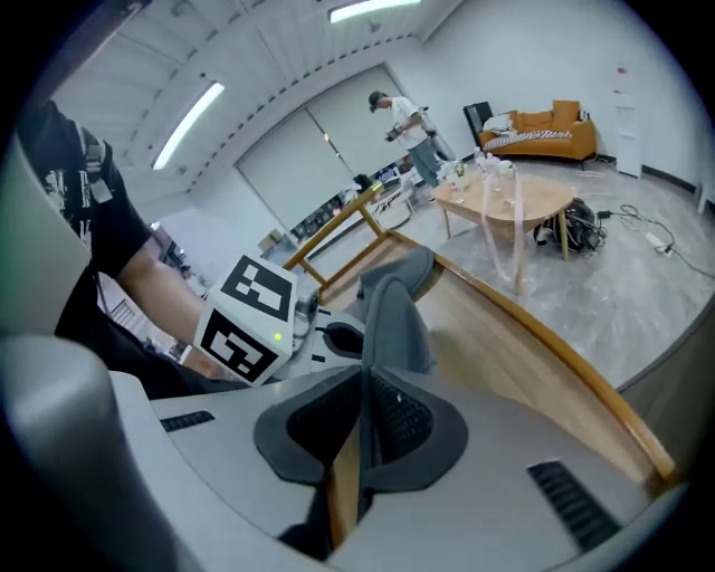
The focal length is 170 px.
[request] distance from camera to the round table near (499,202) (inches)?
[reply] Estimated at 24.8 in.
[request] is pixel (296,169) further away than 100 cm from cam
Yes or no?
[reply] Yes
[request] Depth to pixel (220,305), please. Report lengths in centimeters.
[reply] That's 8.4 cm.
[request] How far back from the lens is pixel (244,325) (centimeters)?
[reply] Pixel (244,325) sits about 8.9 cm away.
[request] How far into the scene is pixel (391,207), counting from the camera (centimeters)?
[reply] The depth is 238.2 cm.
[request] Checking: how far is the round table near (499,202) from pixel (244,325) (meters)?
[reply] About 0.980 m apart.
